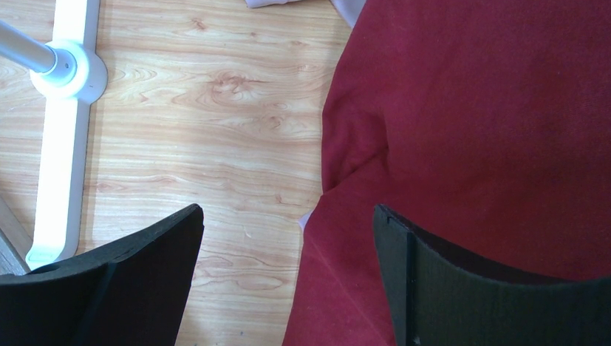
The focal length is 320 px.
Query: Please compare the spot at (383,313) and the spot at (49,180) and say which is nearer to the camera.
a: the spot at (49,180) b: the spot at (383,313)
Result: b
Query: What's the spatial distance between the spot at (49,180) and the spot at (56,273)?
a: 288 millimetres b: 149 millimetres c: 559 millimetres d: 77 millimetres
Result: a
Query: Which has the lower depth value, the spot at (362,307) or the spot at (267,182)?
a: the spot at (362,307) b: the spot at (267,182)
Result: a
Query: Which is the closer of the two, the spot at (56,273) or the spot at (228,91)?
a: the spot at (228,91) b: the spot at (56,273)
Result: b
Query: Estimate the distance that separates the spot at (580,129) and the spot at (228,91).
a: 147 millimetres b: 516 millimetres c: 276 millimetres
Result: c
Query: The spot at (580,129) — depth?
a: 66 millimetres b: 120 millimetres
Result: b
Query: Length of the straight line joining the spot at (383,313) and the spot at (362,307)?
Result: 15 millimetres
